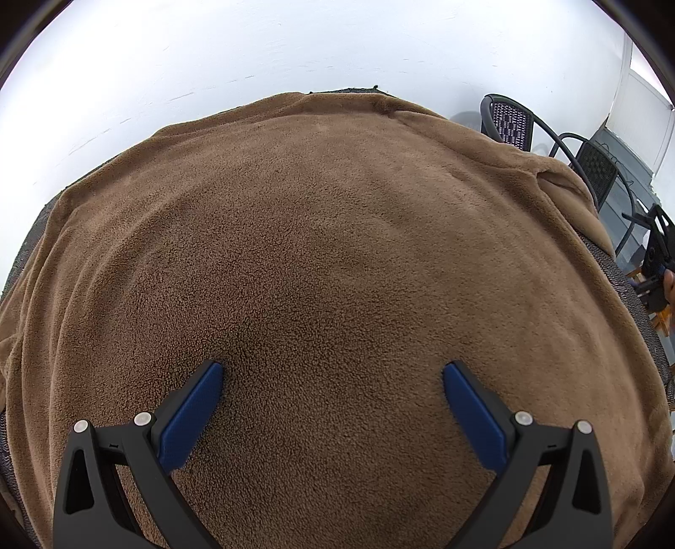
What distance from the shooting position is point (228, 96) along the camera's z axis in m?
0.352

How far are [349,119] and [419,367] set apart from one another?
294mm

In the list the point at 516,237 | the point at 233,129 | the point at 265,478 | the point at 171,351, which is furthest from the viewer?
the point at 233,129

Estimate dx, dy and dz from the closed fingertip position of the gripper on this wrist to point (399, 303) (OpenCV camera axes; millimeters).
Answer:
(35, -25, 3)

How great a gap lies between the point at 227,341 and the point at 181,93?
45.8 centimetres

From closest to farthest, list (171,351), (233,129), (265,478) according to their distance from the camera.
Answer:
1. (265,478)
2. (171,351)
3. (233,129)

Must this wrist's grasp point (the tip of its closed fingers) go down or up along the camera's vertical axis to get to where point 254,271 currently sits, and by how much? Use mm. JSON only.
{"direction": "up", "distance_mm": 42}

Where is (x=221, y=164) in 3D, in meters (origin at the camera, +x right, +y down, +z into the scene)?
(-0.103, -0.111, 0.206)

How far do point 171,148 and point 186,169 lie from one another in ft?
0.237

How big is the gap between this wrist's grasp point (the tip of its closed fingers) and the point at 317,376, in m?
0.022

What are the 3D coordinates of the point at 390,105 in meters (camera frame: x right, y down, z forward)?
(0.081, -0.247, 0.289)

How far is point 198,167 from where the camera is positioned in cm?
20.5

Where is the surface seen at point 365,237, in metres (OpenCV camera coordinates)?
(0.020, -0.029, 0.158)

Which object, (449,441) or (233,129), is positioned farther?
(233,129)

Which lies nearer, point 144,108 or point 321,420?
point 321,420

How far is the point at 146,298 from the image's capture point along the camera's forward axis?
129 mm

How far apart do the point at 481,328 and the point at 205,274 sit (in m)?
0.158

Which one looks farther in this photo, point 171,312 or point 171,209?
point 171,209

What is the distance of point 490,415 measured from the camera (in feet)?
0.206

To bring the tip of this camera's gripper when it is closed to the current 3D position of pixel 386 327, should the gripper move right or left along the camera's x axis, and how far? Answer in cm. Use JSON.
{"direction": "right", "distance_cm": 2.7}

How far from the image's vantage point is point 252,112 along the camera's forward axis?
0.269m

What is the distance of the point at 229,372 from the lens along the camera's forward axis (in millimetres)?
110

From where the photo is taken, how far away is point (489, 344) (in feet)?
0.381

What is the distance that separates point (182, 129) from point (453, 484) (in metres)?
0.410

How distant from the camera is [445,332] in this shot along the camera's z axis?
0.123m

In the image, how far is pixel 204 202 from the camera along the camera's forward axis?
0.175 meters

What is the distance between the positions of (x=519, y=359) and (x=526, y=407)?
0.027 meters
